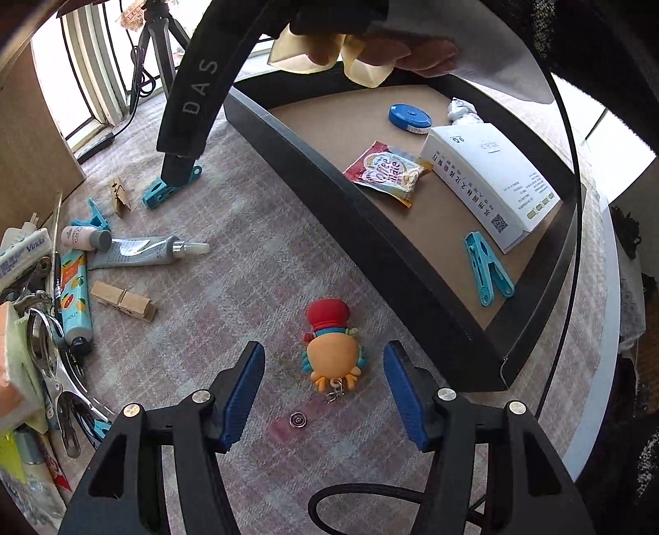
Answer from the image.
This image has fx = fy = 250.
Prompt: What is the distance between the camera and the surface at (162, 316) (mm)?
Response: Around 135 mm

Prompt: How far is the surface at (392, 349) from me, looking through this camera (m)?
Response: Around 0.105 m

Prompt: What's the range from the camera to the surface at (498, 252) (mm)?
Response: Around 171 mm

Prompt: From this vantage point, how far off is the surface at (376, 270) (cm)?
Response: Around 13.7 cm

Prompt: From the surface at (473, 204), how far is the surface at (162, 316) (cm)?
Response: Around 24.4 cm

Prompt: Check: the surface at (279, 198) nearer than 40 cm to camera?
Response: Yep

